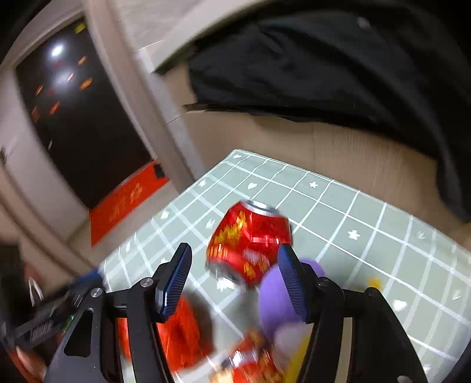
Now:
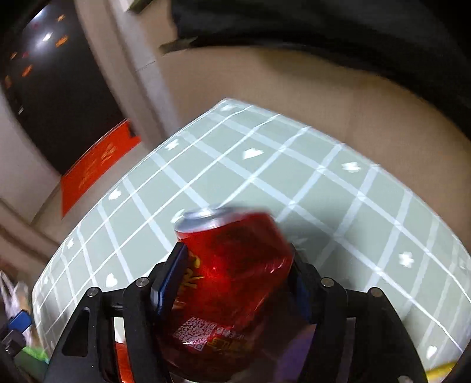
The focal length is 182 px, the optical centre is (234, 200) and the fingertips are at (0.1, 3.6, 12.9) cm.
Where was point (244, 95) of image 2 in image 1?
[247, 146]
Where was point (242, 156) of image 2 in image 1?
[246, 187]
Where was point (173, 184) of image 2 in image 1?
[205, 206]
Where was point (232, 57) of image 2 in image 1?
[237, 119]
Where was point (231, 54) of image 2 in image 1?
[236, 117]
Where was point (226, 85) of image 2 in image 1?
[235, 140]
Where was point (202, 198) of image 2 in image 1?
[223, 213]
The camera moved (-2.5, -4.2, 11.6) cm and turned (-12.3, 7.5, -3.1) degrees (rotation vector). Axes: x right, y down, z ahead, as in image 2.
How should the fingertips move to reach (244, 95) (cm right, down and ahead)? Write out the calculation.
Same point in image 1: (247, 146)
Lens distortion: too large to triangulate
Depth by eye ≈ 24.3 cm
Right of the camera ≈ 1.6 cm
Down from the camera ≈ -16.0 cm
From the fingertips = (right, down, depth) − fingertips = (1.6, -16.0, 24.3) − (0.1, 3.6, 12.9) = (1.5, -19.6, 11.4) cm
Between the fingers? no
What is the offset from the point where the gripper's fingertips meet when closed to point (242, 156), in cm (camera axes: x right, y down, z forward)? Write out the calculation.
Same point in image 1: (246, 187)
Lens distortion: small
Corrected for the turn = (246, 187) rotated by (12.3, -7.5, 3.1) degrees = (224, 147)
Parallax in x = 224 − 242 = -18 px
Pixels from centre = 224 − 234 = -10 px
Depth = (focal length × move right − pixels from centre × move ahead) / parallax = (182 × (-2.5) − (-10) × 11.6) / (-18) = (-455 − (-116)) / (-18) = -339 / (-18) = 18.8 cm
Right of the camera = (x − centre x) × depth / focal length = (242 − 234) × 18.8 / 182 = 0.8 cm
Down from the camera = (y − centre y) × depth / focal length = (156 − 200) × 18.8 / 182 = -4.5 cm
From the fingertips = (right, down, depth) − fingertips = (0.8, -4.5, 18.8) − (0.1, 3.6, 12.9) = (0.7, -8.1, 5.9) cm
Between the fingers? no
